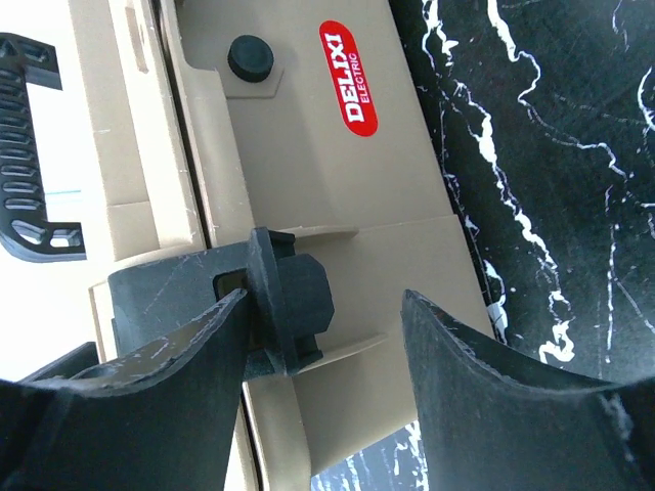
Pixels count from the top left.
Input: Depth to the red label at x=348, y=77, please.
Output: about 9.6in
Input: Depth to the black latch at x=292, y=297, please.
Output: about 5.6in
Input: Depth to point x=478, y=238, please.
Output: about 10.3in
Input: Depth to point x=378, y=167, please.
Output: about 9.4in
